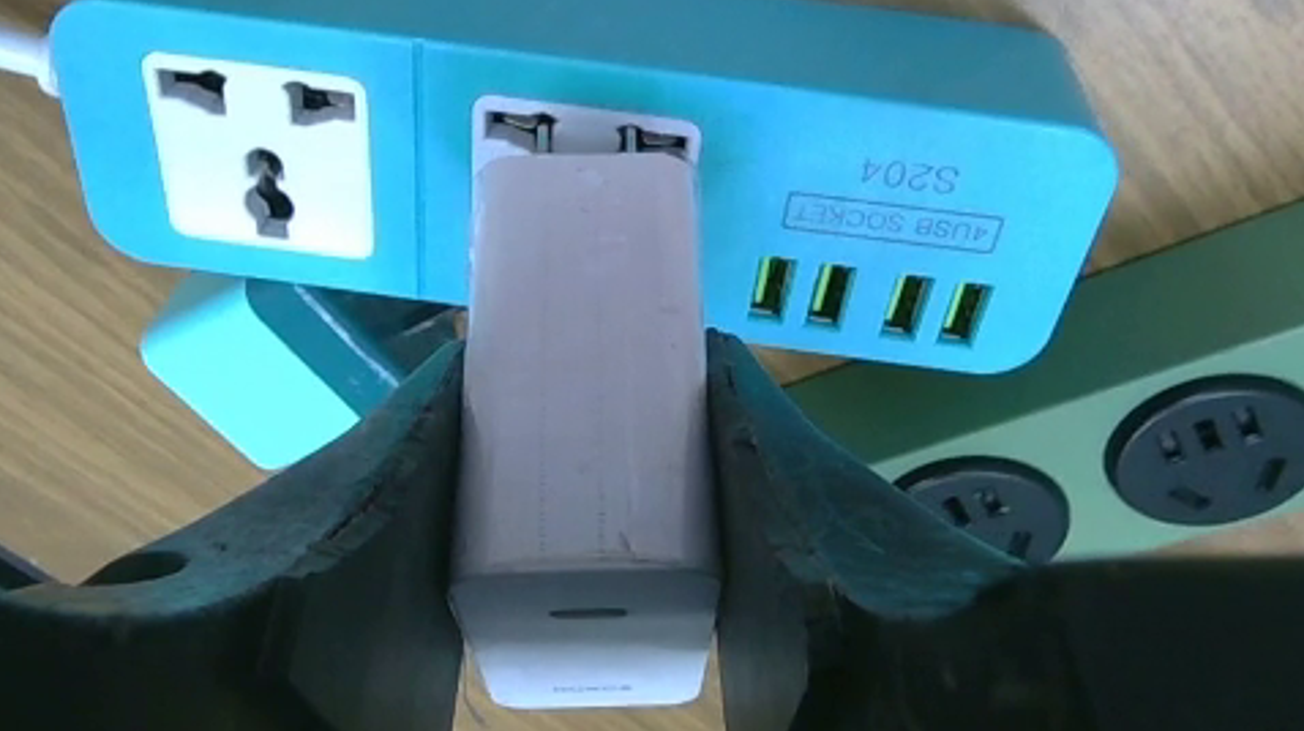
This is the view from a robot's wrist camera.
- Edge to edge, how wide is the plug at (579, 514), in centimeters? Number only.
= 2.7
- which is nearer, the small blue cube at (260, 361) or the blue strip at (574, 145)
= blue strip
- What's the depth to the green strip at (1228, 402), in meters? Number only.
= 0.178
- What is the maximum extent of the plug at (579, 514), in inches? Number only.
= 3.1
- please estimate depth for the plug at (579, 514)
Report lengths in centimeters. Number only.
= 11.2
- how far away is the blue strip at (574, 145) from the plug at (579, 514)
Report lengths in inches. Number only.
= 2.4
